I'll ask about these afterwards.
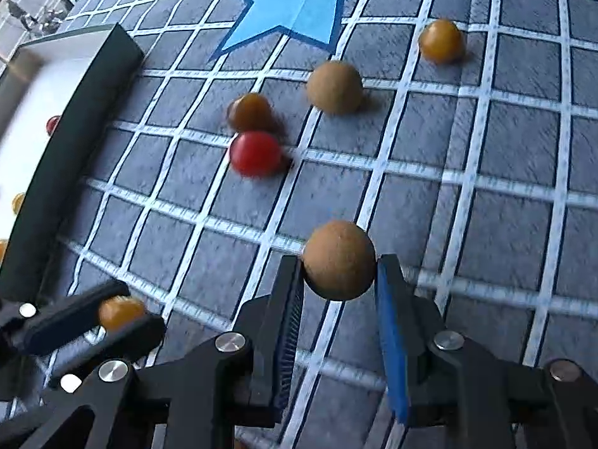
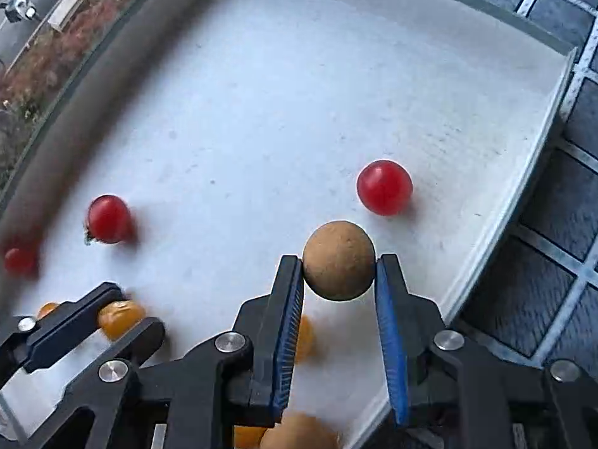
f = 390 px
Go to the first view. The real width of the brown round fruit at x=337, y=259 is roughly 2 centimetres.
